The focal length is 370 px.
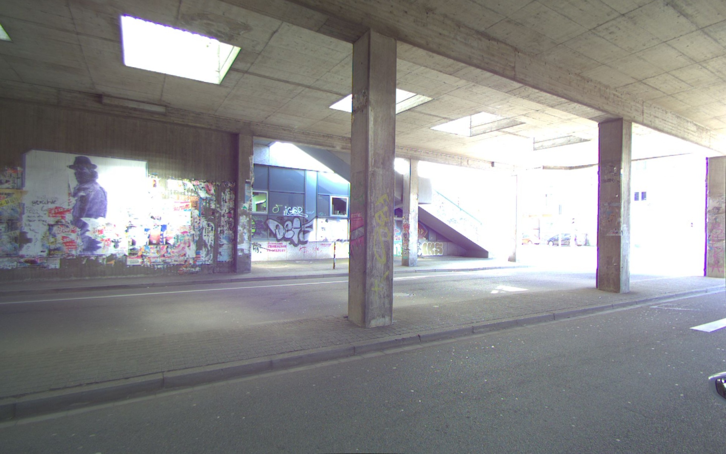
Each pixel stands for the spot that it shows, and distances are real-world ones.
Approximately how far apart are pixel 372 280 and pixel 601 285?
693 centimetres

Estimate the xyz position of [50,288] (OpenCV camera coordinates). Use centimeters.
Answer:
(-758, 136, 896)

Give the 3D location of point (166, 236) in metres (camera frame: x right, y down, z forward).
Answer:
(-6.06, 0.19, 11.32)

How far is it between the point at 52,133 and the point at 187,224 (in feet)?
13.1

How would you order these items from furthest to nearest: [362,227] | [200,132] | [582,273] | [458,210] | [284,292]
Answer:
[458,210]
[582,273]
[200,132]
[284,292]
[362,227]

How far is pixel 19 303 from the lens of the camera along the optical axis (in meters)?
7.11

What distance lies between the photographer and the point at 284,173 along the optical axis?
16795 millimetres

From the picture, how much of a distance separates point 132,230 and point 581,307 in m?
11.6

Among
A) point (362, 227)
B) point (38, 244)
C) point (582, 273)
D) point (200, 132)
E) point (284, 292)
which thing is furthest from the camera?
point (582, 273)

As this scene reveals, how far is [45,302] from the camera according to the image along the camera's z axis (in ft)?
23.7

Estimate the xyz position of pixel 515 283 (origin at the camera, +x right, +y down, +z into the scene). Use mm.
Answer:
(4193, 1456, 10427)

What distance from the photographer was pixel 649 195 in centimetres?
4203

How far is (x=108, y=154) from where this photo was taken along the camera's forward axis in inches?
415

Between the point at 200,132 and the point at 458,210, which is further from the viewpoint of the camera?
the point at 458,210

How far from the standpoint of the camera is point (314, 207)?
57.8 ft

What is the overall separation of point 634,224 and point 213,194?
158 feet

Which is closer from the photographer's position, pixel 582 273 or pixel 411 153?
pixel 582 273

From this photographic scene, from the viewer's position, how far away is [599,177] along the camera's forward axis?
928cm

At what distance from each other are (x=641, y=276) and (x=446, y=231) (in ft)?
33.7

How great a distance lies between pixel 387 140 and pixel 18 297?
8.25 metres

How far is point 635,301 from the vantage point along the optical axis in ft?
26.1

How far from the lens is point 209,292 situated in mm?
8578

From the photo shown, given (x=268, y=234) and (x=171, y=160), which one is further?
(x=268, y=234)
